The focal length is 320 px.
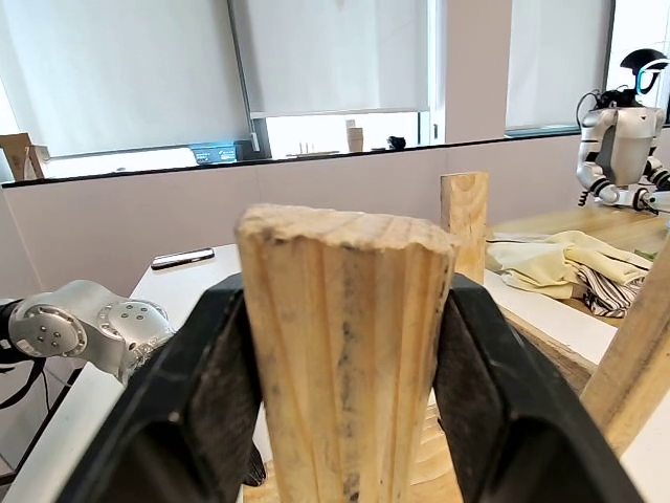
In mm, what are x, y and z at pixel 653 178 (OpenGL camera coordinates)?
(928, 247, -931)

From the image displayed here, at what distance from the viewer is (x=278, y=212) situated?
69 millimetres

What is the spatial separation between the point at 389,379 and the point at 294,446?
31 mm

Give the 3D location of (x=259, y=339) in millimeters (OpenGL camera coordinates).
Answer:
(-18, -17, -68)

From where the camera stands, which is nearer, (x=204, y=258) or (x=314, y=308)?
(x=314, y=308)

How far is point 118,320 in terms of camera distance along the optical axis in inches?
11.72

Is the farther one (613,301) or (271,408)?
(613,301)

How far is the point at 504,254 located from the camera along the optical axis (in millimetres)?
572

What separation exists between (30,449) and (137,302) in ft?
0.637

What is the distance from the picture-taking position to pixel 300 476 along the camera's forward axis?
0.269 ft

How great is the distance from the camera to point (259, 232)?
60 mm

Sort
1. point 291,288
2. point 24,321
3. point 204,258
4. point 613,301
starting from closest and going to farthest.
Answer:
point 291,288, point 24,321, point 613,301, point 204,258

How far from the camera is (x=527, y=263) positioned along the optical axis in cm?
52.1

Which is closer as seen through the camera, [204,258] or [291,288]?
[291,288]

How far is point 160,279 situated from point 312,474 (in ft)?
2.639

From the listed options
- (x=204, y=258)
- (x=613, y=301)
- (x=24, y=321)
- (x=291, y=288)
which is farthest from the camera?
(x=204, y=258)

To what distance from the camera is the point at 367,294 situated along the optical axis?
6.3 centimetres

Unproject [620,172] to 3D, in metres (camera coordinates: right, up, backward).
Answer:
(0.844, 0.270, -0.957)

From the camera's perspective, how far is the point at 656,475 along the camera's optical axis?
0.231 m

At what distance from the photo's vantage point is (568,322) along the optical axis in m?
0.428

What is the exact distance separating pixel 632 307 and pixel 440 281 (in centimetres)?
11.2

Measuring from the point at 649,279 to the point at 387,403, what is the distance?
11.5cm
